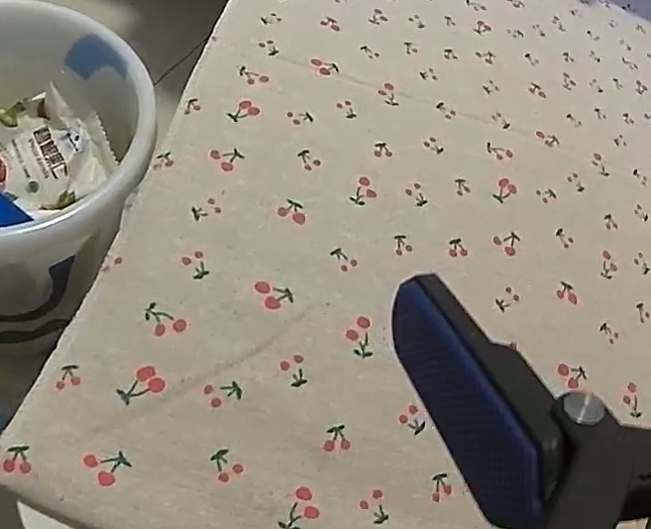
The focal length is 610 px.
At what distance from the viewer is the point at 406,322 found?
0.384 ft

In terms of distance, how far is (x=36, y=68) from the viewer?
352 mm

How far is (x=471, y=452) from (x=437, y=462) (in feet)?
0.505

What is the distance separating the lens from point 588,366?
0.922 ft

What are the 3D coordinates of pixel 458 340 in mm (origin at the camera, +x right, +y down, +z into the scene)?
(22, 13, 99)

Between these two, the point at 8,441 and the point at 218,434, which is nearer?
the point at 8,441

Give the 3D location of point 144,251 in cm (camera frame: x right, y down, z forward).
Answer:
(-7.6, -0.5, 25.0)

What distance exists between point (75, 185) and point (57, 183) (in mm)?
10

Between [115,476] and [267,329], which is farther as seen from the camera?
[267,329]

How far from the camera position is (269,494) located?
8.26 inches

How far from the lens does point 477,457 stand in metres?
0.091

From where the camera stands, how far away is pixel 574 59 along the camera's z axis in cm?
42.9

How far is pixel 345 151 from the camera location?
0.312m

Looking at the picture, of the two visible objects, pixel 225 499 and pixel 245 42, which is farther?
pixel 245 42

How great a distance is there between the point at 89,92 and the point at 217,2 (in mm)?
573

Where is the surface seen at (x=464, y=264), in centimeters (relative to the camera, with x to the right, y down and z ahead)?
(6.8, 0.2, 29.4)

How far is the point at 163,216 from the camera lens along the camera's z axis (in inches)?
10.29

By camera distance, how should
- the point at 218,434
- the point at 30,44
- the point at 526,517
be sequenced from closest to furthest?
1. the point at 526,517
2. the point at 218,434
3. the point at 30,44

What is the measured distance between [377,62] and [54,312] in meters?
0.249

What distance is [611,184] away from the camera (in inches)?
14.15

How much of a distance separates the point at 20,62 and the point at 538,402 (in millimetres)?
380

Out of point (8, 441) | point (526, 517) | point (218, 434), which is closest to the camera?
point (526, 517)

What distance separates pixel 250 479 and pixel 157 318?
0.075m
